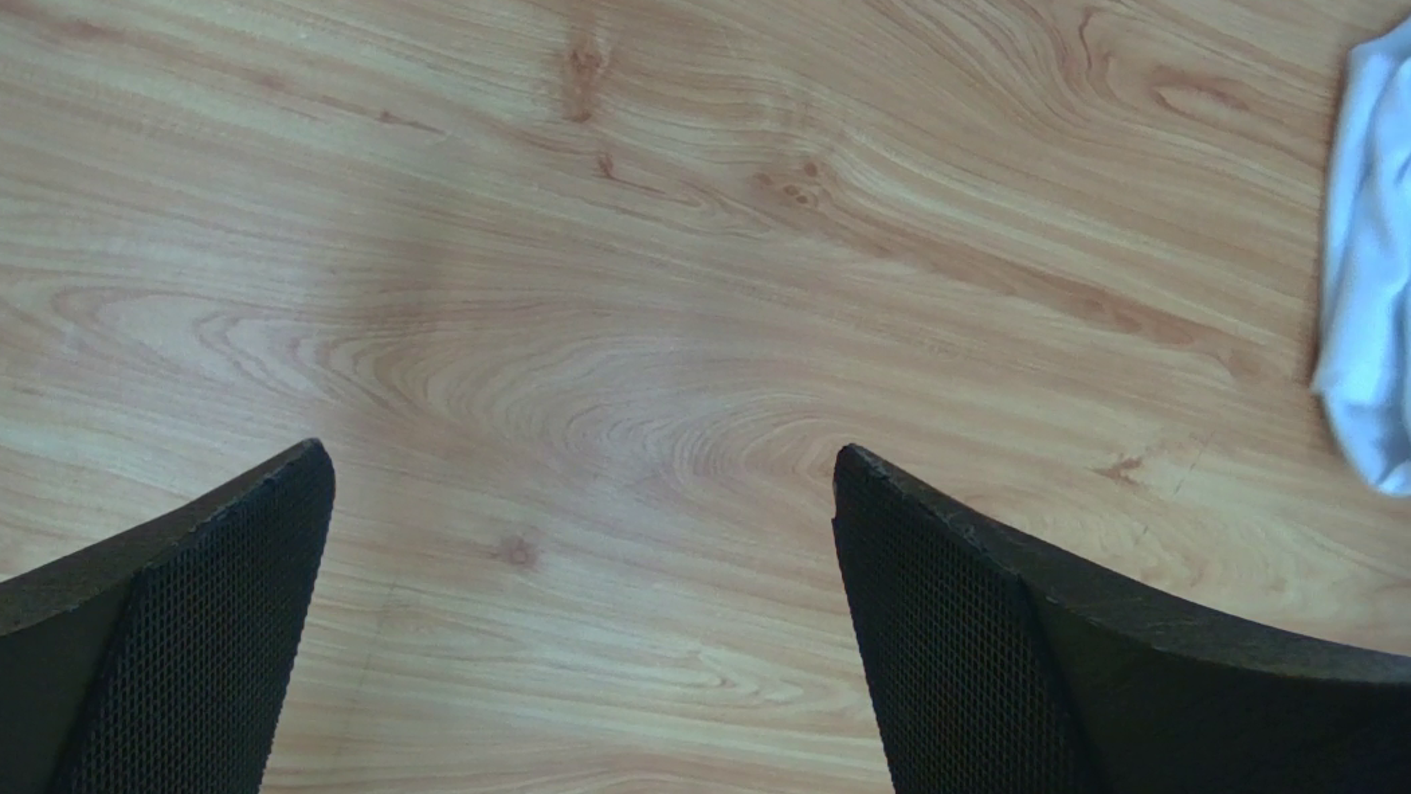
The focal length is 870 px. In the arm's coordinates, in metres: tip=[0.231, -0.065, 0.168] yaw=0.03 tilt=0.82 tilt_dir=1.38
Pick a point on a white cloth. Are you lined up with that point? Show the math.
White cloth: at (1375, 309)
Going straight down, the gripper lands at: (481, 369)
Offset right in the image ≈ 0.399 m
Offset up in the image ≈ 0.021 m
Image right, in the arm's axes = (cos(yaw), sin(yaw)) = (cos(0.03), sin(0.03)) = (1.000, 0.030)
Image up, in the arm's axes = (-sin(yaw), cos(yaw)) = (-0.030, 1.000)
Move = offset right * image right + offset up * image up = 0.399 * (1.000, 0.030) + 0.021 * (-0.030, 1.000) = (0.398, 0.033) m
New position = tip + move = (0.231, -0.065) + (0.398, 0.033) = (0.629, -0.032) m
Distance to move = sqrt(0.398^2 + 0.033^2) = 0.399 m
Lined up (within 0.02 m)? 0.399 >= 0.02, so no
